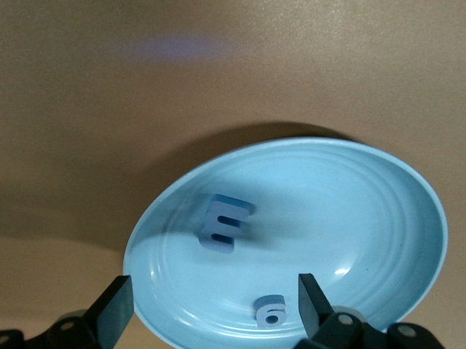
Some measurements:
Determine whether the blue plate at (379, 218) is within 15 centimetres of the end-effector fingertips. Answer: Yes.
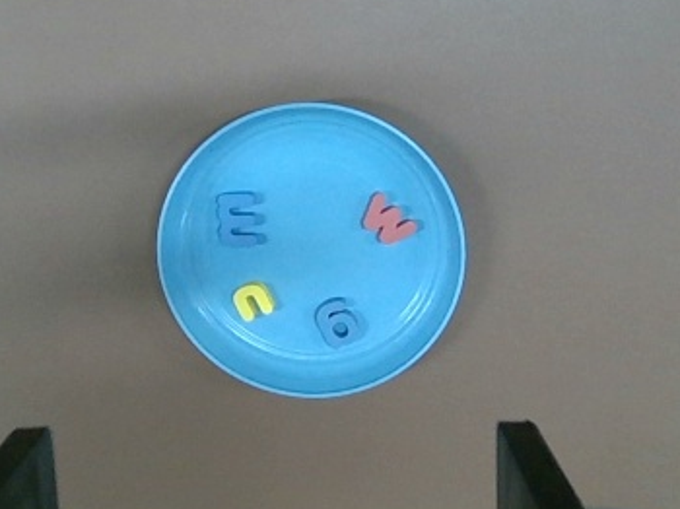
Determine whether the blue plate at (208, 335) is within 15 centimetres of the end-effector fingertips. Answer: No.
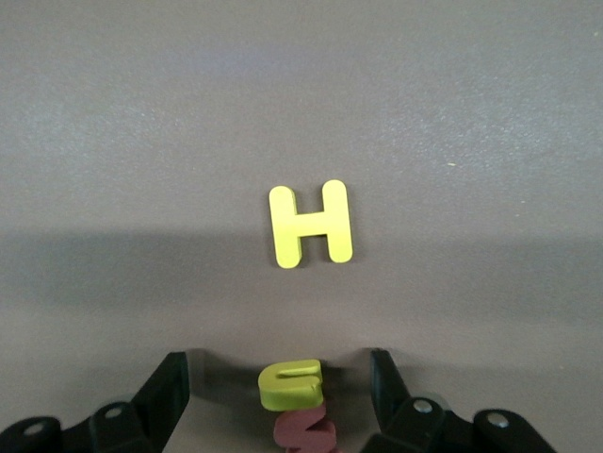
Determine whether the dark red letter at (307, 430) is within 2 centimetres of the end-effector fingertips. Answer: No.
